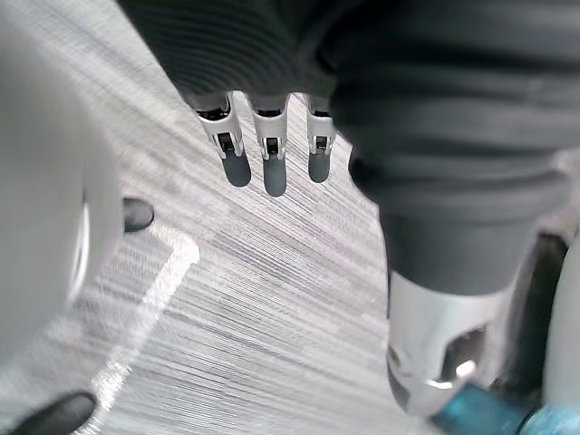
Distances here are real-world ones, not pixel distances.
Q1. Distance of the point at <414, 274> relative to the point at <105, 98>? Roughly is fine.
A1. Around 0.57 m

Q2. Distance of the point at <201, 190> relative to the point at <168, 67>? Roughly is fine.
A2. Around 0.48 m

Q3. Distance of the point at <150, 175> relative to the point at <393, 274>? Roughly is fine.
A3. Around 0.52 m

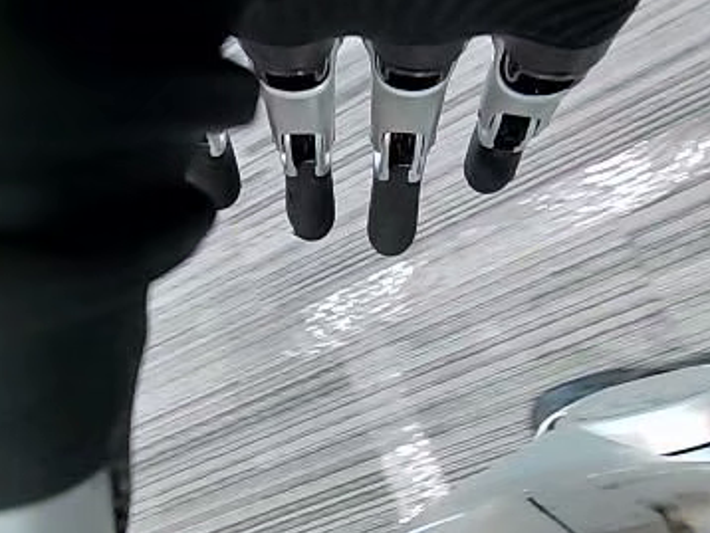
Q4. Distance of the point at <540, 272> relative to the point at <635, 111>? Roughly is fine.
A4. Around 0.17 m

Q5. Distance of the point at <667, 296> relative to the point at <322, 64>? Roughly is fine.
A5. Around 0.49 m

Q6. Distance of the point at <236, 522> relative to the point at <449, 425>? Roughly is fine.
A6. Around 0.26 m

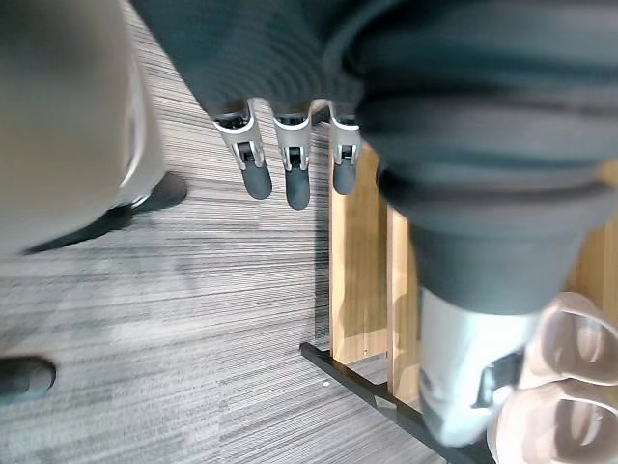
Q7. Distance of the point at <70, 199> relative to the point at <444, 384>? Roughly is fine.
A7. Around 0.19 m

Q8. Distance of the point at <123, 330> relative to the point at <109, 400>? Roughly is fine.
A8. Around 0.12 m

Q9. Distance of the point at <265, 227> relative to the point at <227, 43>? Roughly is fine.
A9. Around 0.56 m

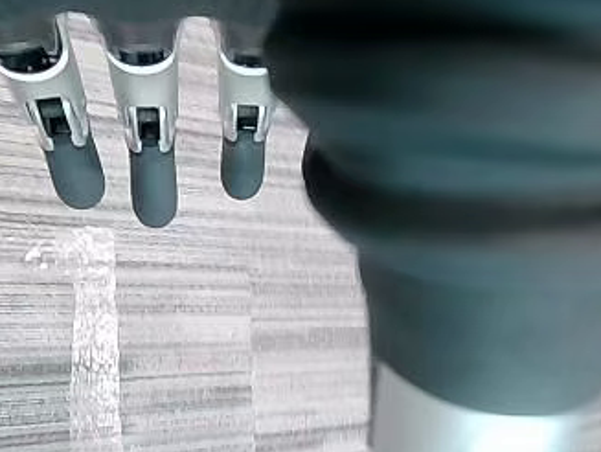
Q10. Distance of the point at <15, 124> relative to the point at <118, 429>? Roughly is fine.
A10. Around 0.33 m

Q11. Distance of the point at <113, 11> relative to the point at <346, 388>? Roughly is fine.
A11. Around 0.67 m

Q12. Distance of the point at <70, 438> relative to the point at <2, 372>? Roughly is fine.
A12. Around 0.10 m

